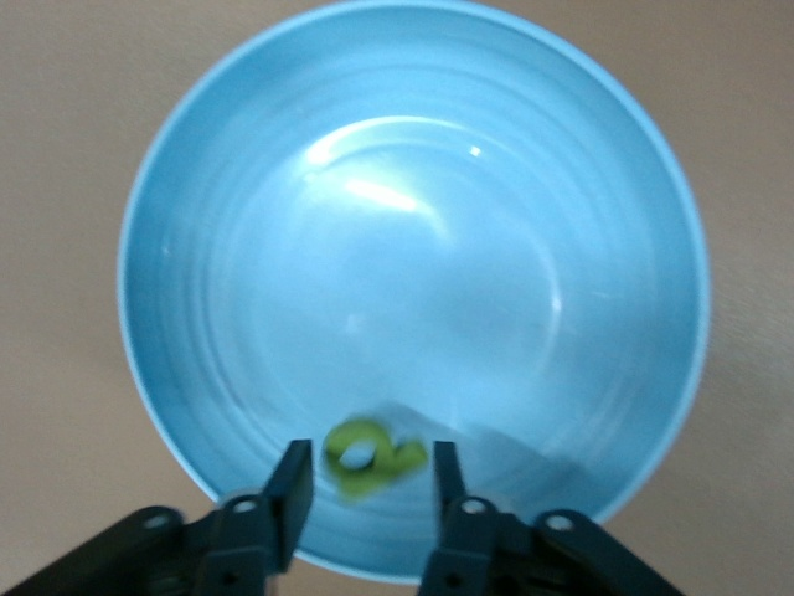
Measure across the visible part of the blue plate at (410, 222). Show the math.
Actual size ≈ 19.4 cm
Opposite edges: (132, 369), (690, 194)
Size in the image = sqrt((690 - 132)^2 + (369 - 194)^2) = 585 px
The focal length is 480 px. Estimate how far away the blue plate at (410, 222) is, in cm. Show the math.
Depth = focal length * actual size / size in the image = 480 * 19.4 / 585 = 15.9 cm
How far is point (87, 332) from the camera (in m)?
0.205
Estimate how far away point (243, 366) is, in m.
0.187
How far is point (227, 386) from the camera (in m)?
0.188
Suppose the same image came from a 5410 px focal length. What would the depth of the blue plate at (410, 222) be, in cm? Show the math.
Depth = focal length * actual size / size in the image = 5410 * 19.4 / 585 = 179.4 cm
